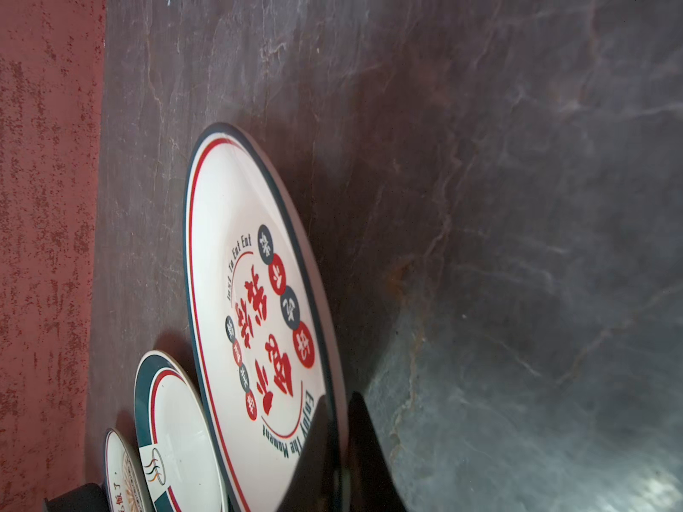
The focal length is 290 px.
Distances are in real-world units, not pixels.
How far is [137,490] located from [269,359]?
38.5 cm

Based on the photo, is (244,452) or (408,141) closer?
(408,141)

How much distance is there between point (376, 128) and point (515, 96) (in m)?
0.053

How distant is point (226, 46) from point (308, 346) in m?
0.193

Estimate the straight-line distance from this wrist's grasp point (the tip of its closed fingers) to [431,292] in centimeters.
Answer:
5.8

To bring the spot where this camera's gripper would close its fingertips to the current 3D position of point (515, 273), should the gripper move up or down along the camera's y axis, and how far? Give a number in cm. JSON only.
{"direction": "up", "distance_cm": 4.3}

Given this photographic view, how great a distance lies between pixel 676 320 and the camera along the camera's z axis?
0.079 meters

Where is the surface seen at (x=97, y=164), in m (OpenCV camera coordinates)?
(-0.364, -0.128, 0.419)

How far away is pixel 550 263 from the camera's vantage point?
9.4 cm

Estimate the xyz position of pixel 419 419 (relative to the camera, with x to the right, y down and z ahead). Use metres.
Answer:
(0.034, 0.067, 0.127)

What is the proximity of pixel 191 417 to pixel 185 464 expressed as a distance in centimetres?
5.4

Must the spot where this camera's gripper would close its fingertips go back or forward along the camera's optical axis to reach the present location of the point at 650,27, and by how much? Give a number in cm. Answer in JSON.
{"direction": "back", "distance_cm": 1.9}

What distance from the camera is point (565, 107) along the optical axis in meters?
0.088

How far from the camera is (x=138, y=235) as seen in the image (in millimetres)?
319

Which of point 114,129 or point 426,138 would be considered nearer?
point 426,138

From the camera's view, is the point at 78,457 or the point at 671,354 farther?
the point at 78,457

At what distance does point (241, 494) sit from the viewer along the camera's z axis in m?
0.177

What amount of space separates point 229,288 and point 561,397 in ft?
0.578

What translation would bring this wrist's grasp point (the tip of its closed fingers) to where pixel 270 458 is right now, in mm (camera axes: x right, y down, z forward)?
(-37, 58, 68)

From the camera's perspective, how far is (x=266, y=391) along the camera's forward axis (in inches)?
6.60

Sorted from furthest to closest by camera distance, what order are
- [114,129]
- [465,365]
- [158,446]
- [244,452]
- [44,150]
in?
[44,150]
[114,129]
[158,446]
[244,452]
[465,365]

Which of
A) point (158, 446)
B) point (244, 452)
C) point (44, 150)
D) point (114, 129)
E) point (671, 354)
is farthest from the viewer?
point (44, 150)

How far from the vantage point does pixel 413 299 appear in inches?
4.88

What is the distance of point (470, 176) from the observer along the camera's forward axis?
106mm

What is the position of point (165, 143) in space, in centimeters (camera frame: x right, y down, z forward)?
(-16.2, -9.7, 25.9)

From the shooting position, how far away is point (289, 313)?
13.5cm

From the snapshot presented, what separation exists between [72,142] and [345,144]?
1.496ft
